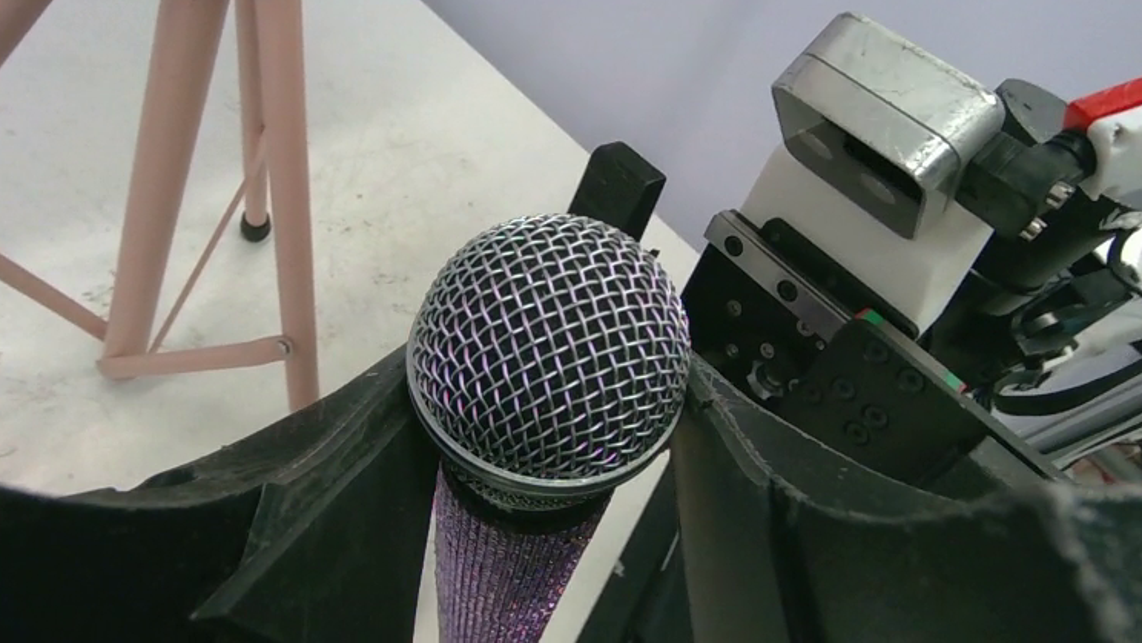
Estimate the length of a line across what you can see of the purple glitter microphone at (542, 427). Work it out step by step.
Physical size ≈ 4.0 cm
Endpoints: (434, 441), (680, 410)
Size in pixels = sqrt((680 - 434)^2 + (441 - 410)^2) = 248 px
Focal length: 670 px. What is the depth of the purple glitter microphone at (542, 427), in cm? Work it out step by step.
Distance = focal length * physical size / size in pixels = 670 * 4.0 / 248 = 10.8 cm
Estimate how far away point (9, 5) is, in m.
0.19
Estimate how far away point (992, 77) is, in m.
0.64
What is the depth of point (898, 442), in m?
0.16
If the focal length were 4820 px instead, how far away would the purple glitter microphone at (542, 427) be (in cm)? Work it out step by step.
Distance = focal length * physical size / size in pixels = 4820 * 4.0 / 248 = 77.7 cm
